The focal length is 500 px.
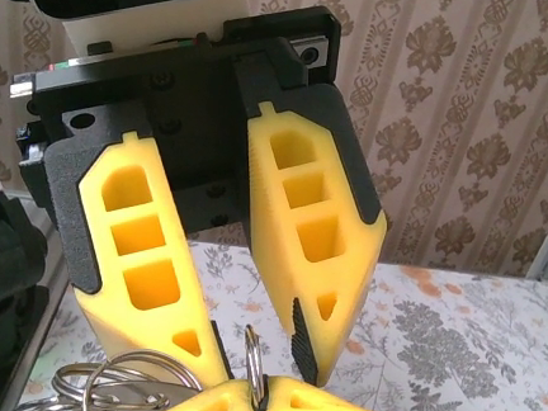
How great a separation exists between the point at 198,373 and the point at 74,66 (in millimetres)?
89

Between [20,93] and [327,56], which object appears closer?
[20,93]

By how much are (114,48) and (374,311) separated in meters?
0.52

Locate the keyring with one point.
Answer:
(250, 350)

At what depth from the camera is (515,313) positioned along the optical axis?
0.66m

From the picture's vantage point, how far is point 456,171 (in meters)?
0.75

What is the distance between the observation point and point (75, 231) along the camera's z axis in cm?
11.0

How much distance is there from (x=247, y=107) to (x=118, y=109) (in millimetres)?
34

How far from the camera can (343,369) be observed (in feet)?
1.65

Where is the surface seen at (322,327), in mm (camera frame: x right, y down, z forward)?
(11, 27, 110)

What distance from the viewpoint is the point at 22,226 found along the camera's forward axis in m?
0.37

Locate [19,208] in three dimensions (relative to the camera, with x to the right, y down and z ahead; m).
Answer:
(-0.198, 0.002, 0.375)

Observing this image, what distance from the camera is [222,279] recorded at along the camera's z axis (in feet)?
1.96

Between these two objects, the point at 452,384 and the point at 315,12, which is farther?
the point at 452,384

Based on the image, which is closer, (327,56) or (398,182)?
(327,56)

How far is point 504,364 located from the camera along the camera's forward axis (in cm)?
56.3

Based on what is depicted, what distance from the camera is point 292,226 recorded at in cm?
11.8

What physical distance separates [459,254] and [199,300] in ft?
2.58
